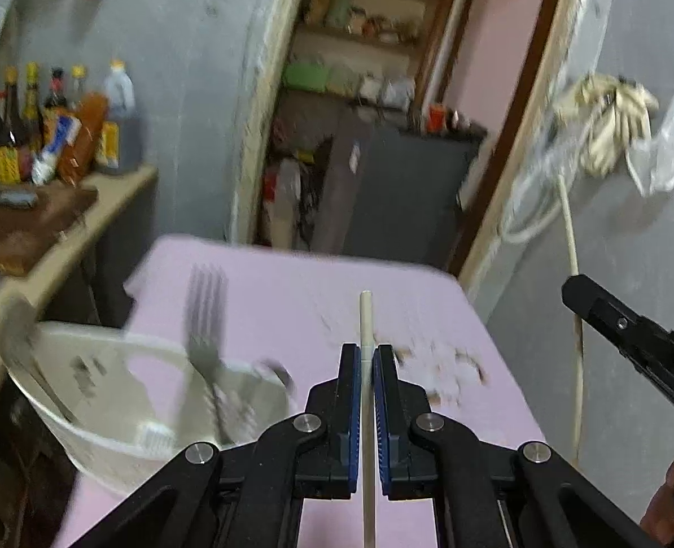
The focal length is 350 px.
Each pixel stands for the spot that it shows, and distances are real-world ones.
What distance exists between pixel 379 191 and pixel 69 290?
104.1 centimetres

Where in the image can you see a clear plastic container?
(106, 408)

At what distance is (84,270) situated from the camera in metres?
0.700

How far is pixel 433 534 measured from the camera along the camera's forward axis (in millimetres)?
227

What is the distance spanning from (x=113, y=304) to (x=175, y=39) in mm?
756

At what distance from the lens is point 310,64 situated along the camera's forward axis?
5.338ft

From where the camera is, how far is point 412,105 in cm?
181.6

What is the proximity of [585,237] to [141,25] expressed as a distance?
3.891 feet

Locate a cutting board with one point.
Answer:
(14, 227)

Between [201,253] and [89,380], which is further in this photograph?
[201,253]

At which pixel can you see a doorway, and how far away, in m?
(400,69), 1.851 m

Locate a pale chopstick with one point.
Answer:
[364, 323]

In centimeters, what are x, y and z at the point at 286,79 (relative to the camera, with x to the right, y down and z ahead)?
(-28.7, -102.9, 163.6)

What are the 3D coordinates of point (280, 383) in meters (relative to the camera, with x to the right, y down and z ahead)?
(-0.033, 0.063, 0.192)

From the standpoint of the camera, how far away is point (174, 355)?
20.1 centimetres

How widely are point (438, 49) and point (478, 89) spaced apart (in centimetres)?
53.6

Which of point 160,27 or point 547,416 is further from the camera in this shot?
point 547,416

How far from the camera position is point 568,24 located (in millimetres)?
598

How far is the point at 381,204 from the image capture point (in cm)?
126.2

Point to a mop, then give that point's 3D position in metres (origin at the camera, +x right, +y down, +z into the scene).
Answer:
(598,126), at (0.608, -0.348, 0.593)

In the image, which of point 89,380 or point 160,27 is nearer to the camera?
point 89,380

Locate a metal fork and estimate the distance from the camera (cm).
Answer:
[205,323], 19.8 cm

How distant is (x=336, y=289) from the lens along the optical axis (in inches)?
19.38
